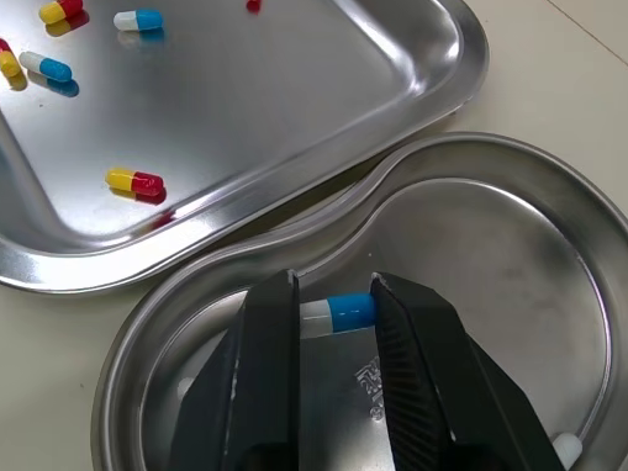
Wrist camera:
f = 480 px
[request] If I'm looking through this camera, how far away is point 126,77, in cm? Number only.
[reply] 20.1
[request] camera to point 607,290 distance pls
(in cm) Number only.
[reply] 16.9
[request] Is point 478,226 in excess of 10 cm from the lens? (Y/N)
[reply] Y.
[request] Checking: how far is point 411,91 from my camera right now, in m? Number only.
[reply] 0.212
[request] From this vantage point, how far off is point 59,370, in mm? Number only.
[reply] 143
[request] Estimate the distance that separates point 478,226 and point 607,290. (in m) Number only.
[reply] 0.049
